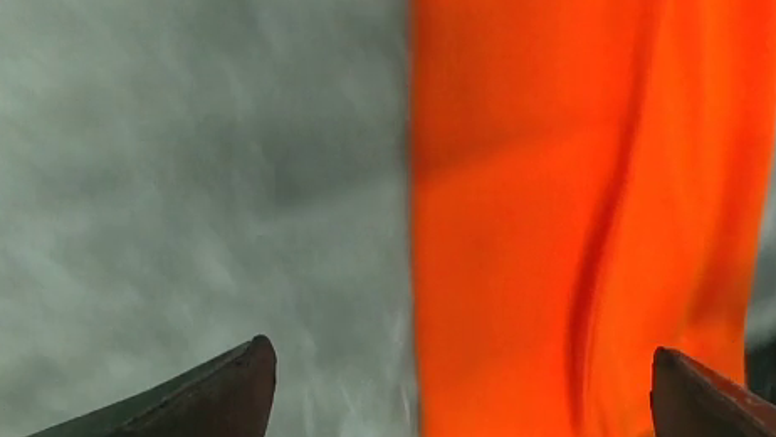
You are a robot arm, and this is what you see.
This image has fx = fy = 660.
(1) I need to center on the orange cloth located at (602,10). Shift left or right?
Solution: Right.
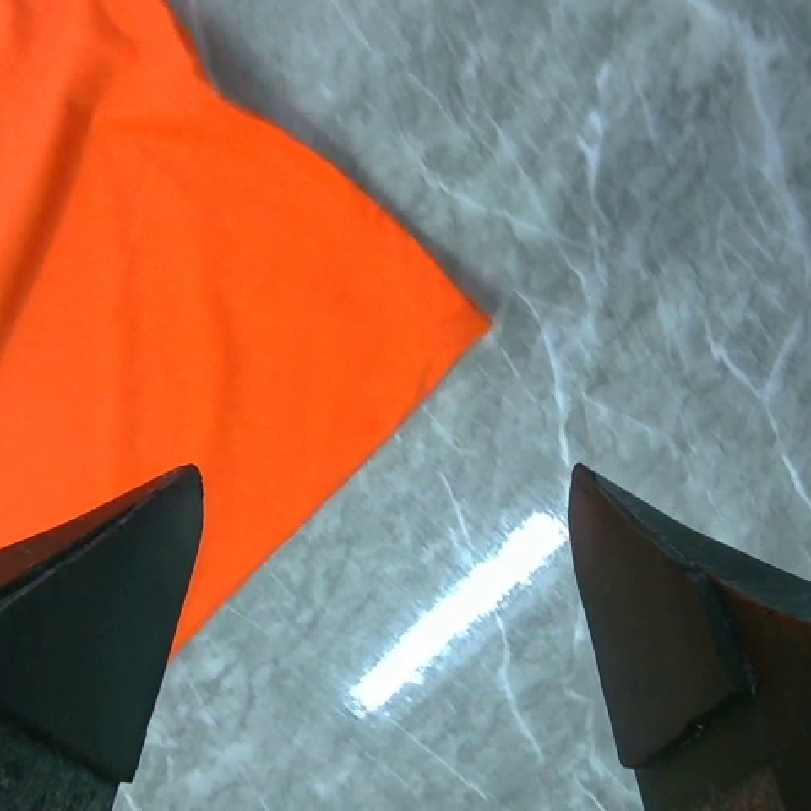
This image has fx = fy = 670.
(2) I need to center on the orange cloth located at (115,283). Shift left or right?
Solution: Left.
